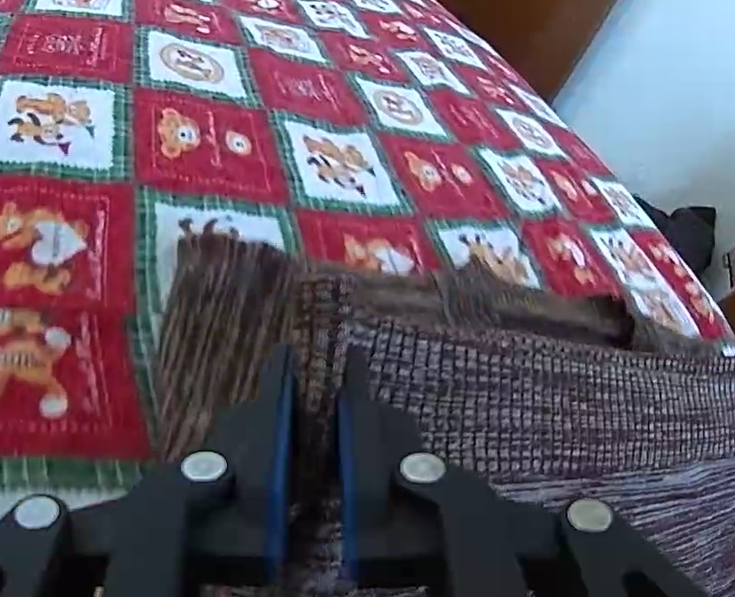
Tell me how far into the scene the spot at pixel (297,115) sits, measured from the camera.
14.8 in

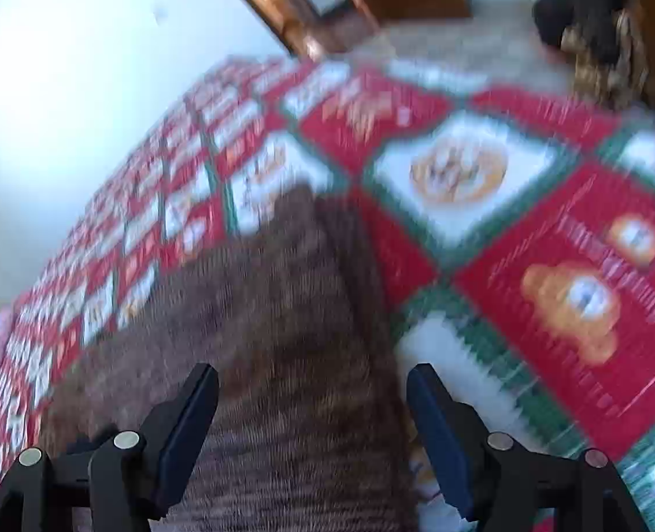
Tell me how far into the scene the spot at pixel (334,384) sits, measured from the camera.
4.8 in

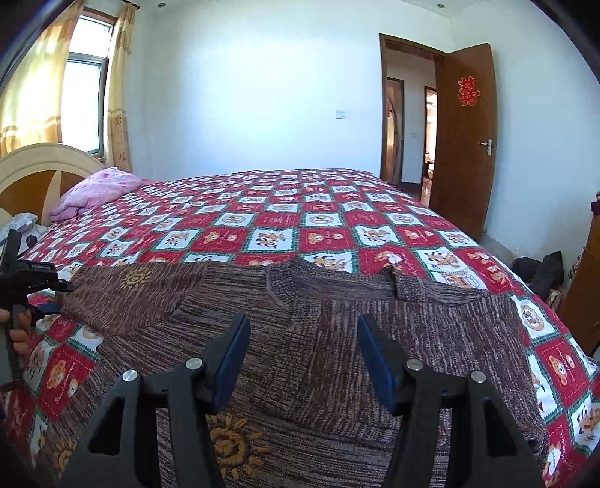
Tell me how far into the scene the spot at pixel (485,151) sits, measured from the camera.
55.6 in

